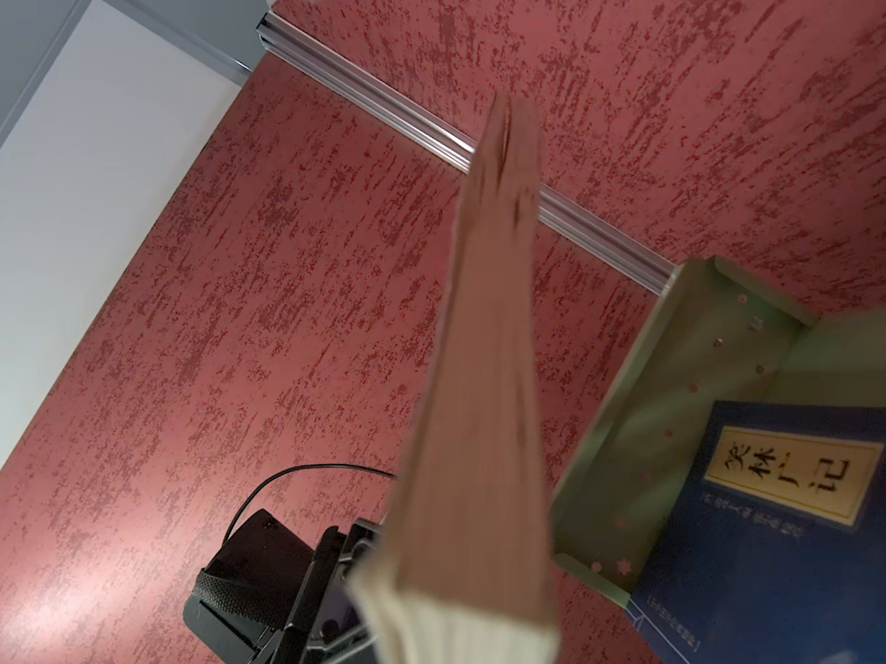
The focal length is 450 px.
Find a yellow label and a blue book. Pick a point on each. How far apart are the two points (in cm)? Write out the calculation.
Yellow label: pixel (807, 472), depth: about 18.5 cm
Blue book: pixel (865, 602), depth: about 14.2 cm
Difference across the image: about 3.5 cm
Depth difference = 18.5 - 14.2 = 4.3 cm
Total distance = sqrt(difference across the image^2 + depth difference^2) = sqrt(3.5^2 + 4.3^2) = 5.5 cm
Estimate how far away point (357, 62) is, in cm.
62.7
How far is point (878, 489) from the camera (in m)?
0.15
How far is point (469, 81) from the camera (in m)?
0.54
